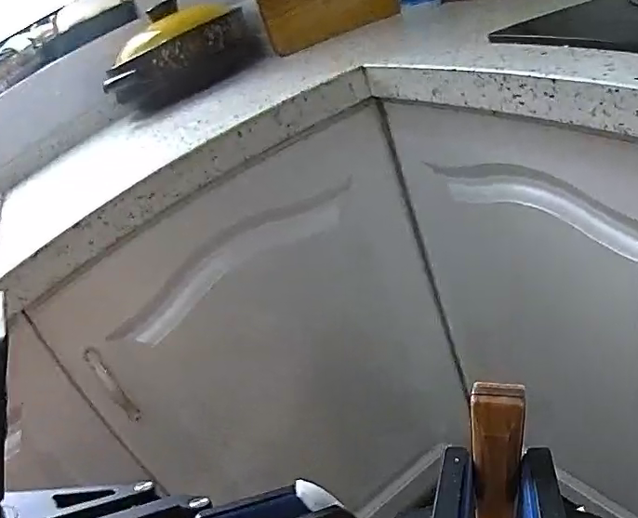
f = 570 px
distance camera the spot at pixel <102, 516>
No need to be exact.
7 inches
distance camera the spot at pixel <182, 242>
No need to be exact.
24 inches
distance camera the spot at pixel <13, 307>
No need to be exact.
20 inches
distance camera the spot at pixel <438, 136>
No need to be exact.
24 inches
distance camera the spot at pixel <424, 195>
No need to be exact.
28 inches
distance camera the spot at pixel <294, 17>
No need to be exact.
34 inches
